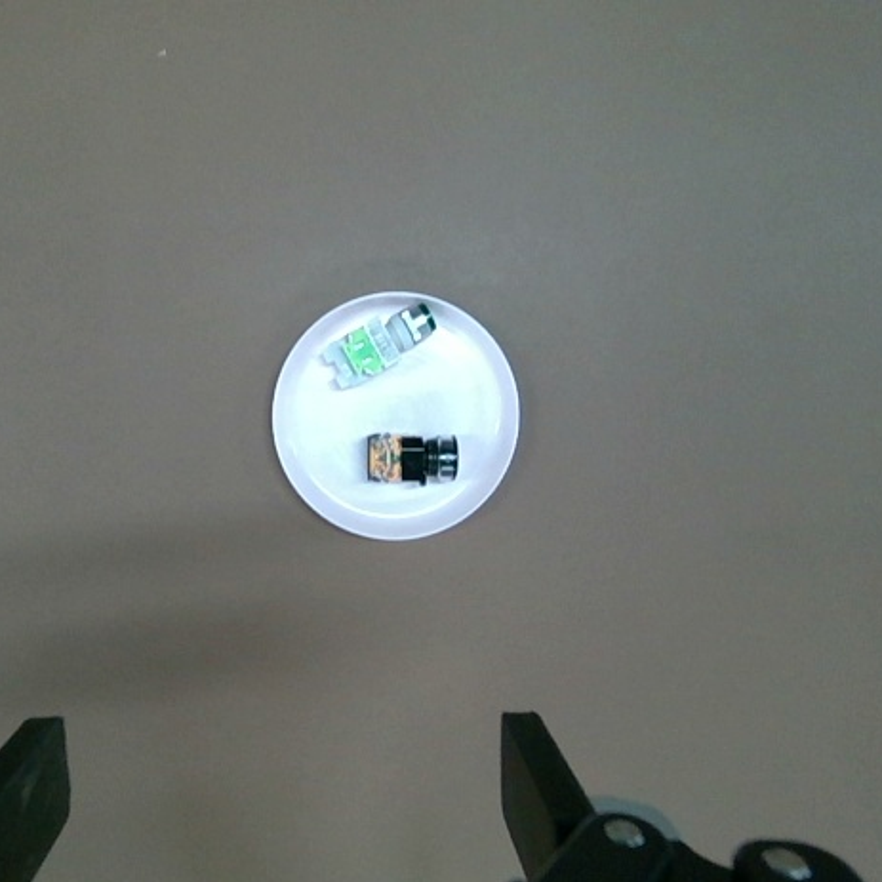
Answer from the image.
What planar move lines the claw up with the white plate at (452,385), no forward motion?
106 millimetres right and 70 millimetres up to line up with the white plate.
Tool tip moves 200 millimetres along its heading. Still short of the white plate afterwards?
yes
